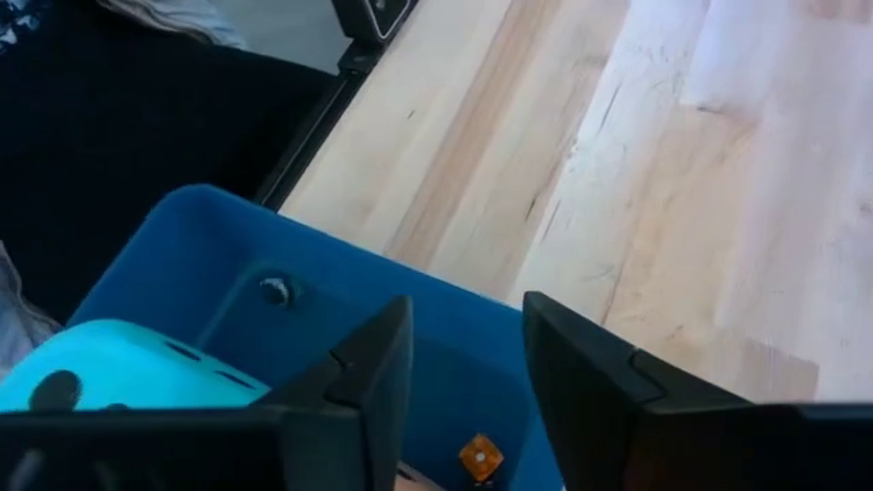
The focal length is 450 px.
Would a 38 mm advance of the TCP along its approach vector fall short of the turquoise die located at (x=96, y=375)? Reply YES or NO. NO
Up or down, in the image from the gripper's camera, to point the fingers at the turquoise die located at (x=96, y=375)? Down
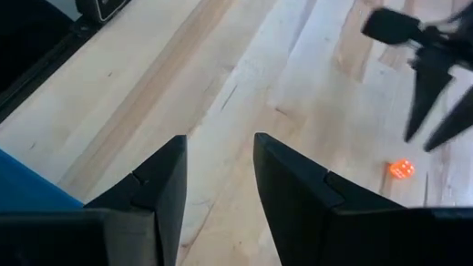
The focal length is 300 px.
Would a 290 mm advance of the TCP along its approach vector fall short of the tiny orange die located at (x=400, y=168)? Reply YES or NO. NO
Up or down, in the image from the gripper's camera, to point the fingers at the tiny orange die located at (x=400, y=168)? Down
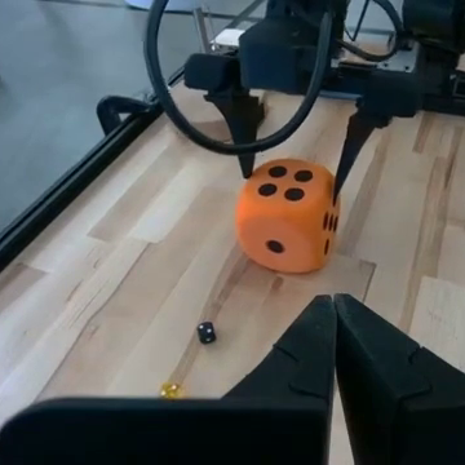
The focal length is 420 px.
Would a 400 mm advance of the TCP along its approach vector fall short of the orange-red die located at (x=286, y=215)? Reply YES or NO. NO
